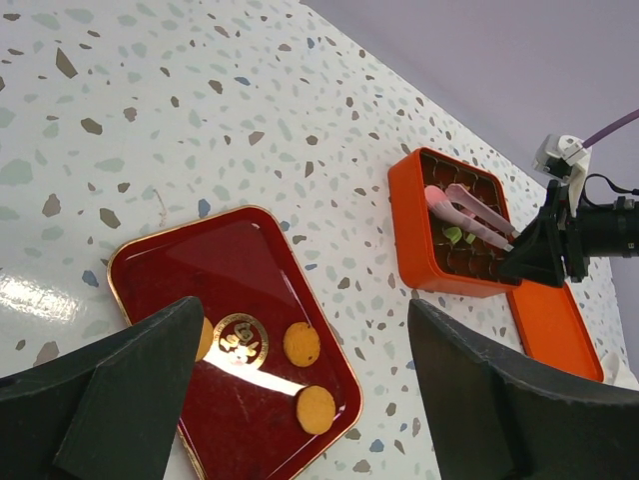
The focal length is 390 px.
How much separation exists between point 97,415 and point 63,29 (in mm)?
433

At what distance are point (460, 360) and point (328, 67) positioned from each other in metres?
0.56

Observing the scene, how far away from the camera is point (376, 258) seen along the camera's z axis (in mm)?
491

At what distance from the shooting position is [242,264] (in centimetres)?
38.8

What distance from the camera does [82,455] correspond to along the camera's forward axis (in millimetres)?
74

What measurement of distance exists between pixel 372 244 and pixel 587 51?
1.523 feet

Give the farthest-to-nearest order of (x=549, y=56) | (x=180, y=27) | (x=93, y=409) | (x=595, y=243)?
(x=549, y=56), (x=180, y=27), (x=595, y=243), (x=93, y=409)

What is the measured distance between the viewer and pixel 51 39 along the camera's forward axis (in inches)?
14.29

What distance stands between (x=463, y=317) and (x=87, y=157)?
48.5cm

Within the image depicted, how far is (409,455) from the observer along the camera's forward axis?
0.42m

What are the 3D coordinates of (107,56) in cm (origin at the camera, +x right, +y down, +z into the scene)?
(-22.0, -18.8, 38.7)

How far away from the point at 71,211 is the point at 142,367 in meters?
0.28

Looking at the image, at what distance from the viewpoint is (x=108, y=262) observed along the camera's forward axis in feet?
1.06

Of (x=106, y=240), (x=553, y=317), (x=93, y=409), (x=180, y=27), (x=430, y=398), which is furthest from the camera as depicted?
(x=553, y=317)

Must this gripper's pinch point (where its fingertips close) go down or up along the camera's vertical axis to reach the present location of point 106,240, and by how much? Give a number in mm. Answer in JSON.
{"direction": "up", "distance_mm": 27}

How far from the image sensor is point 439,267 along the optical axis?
0.49m

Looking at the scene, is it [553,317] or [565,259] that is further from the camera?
[553,317]

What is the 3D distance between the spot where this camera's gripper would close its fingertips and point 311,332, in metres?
0.26

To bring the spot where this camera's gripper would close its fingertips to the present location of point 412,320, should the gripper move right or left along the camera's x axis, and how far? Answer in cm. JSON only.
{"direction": "right", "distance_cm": 4.0}

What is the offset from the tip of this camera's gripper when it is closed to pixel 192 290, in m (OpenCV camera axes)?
(-0.114, 0.019, 0.206)

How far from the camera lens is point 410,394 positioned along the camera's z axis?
0.45 m

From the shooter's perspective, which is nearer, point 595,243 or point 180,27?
point 595,243

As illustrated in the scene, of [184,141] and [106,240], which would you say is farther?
[184,141]

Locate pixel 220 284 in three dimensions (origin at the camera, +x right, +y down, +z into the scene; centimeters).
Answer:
(-10.0, 3.9, 37.0)

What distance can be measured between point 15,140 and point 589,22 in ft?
2.37

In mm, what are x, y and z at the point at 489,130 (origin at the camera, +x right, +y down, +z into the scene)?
(317, -218, 748)

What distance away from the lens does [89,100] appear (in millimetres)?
362
